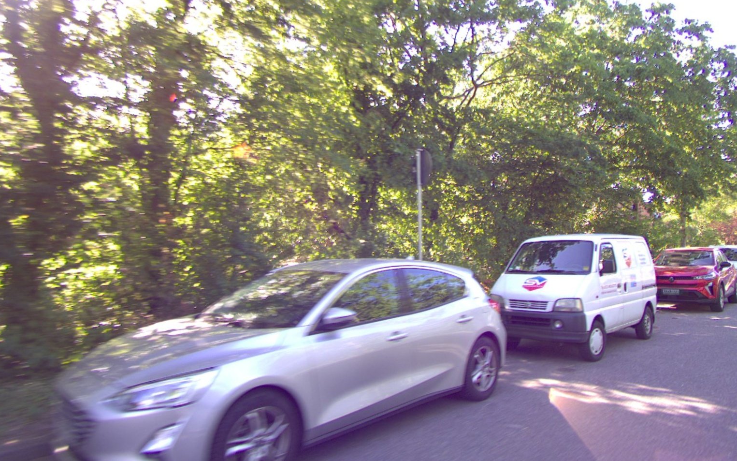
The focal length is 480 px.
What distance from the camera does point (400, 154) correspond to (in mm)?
8627

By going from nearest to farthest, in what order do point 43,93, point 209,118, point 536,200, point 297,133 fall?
point 43,93, point 209,118, point 297,133, point 536,200

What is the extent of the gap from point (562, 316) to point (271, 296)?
429cm

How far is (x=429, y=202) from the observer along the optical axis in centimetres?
1162

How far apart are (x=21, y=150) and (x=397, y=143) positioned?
5.78 m

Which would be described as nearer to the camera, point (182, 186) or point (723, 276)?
point (182, 186)

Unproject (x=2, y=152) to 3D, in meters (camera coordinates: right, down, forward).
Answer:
(-3.44, -0.70, 4.46)

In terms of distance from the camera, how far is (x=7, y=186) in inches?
181

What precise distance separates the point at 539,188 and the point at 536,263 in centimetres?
508

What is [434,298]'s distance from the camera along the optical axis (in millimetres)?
4938

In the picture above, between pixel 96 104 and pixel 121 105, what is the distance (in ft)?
0.83

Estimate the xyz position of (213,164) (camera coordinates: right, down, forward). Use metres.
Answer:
(-3.56, -1.45, 11.03)

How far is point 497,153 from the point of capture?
12860 mm

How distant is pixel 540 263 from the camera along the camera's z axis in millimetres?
7213

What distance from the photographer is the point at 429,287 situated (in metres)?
5.10

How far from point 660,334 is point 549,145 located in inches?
165

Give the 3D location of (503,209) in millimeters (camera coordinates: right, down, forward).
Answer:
(3424, -504, 12254)

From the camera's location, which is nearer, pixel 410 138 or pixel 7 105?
pixel 7 105

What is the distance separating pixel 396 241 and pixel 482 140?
5.19 meters

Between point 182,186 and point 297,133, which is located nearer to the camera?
point 297,133

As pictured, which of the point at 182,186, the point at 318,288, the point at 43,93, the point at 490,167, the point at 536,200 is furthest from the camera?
the point at 536,200

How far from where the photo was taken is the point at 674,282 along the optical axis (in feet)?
39.1

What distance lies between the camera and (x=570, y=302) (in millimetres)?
6499
